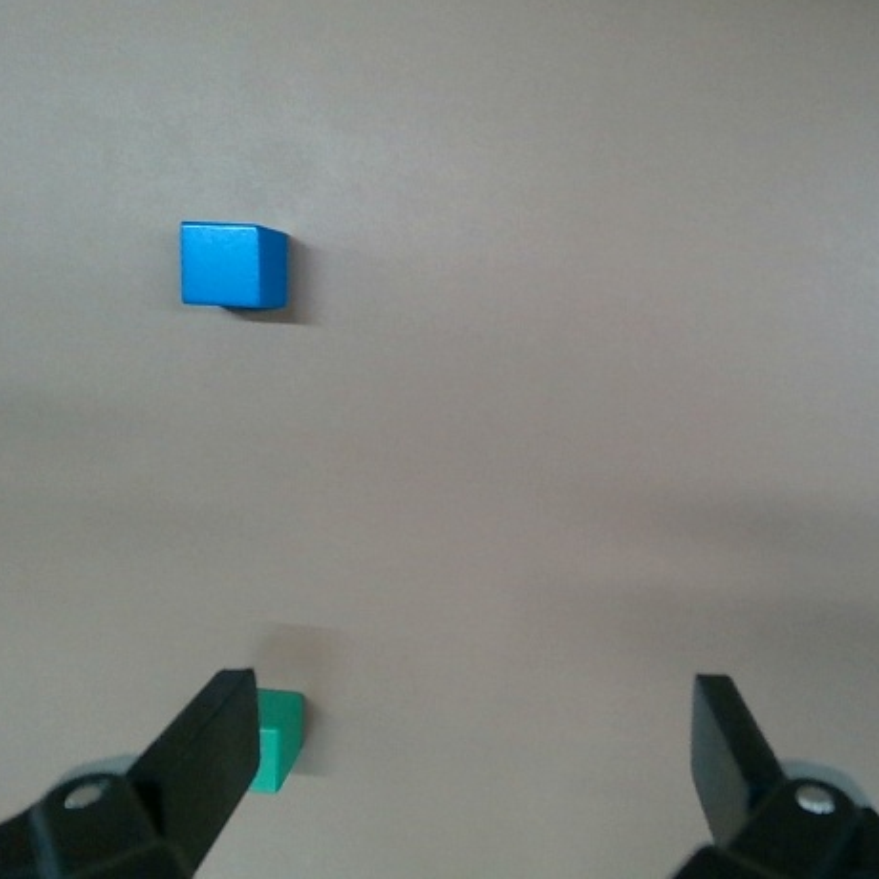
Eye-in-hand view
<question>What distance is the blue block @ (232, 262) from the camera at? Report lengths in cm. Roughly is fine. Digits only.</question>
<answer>45</answer>
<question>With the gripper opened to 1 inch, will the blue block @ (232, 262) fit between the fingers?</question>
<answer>No.</answer>
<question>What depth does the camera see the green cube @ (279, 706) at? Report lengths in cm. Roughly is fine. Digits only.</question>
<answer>53</answer>
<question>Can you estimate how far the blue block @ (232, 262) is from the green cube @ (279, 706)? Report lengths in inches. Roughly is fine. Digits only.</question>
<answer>12</answer>
